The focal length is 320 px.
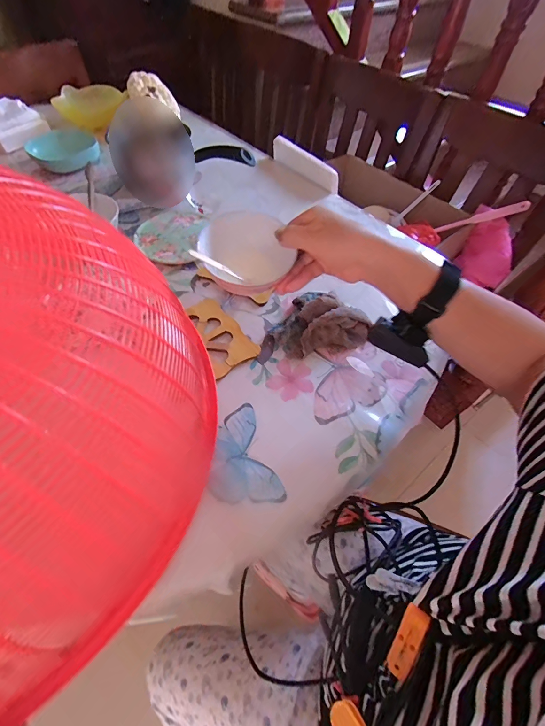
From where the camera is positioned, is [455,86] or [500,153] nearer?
[500,153]

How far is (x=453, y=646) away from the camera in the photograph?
0.808 feet

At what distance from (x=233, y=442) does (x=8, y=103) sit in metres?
1.026

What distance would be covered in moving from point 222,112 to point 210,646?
1762 millimetres

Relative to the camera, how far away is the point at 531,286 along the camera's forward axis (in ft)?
2.766

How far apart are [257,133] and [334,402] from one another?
54.05 inches

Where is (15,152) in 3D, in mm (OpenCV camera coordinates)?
(-624, -511, 782)

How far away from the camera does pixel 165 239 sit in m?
0.603

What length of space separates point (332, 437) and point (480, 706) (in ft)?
0.835

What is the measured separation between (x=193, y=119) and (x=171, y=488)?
103.7 cm

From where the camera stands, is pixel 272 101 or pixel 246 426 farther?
pixel 272 101

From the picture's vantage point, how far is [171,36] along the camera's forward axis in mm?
1253

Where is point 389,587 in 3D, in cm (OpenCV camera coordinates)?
(13.7, 26.4, 37.8)

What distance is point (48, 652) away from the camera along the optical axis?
25.2 cm

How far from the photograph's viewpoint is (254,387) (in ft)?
1.469

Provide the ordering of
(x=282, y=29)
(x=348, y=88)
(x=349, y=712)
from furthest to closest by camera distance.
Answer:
1. (x=282, y=29)
2. (x=348, y=88)
3. (x=349, y=712)

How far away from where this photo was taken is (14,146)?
30.61 inches

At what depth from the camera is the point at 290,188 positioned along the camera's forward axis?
82.6cm

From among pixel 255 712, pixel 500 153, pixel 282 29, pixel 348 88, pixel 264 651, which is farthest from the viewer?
pixel 282 29

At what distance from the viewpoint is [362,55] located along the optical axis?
994 mm

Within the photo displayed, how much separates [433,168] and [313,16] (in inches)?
24.15

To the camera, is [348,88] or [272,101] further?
[272,101]

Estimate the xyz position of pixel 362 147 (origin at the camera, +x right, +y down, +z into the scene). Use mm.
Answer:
(301, -718, 1069)
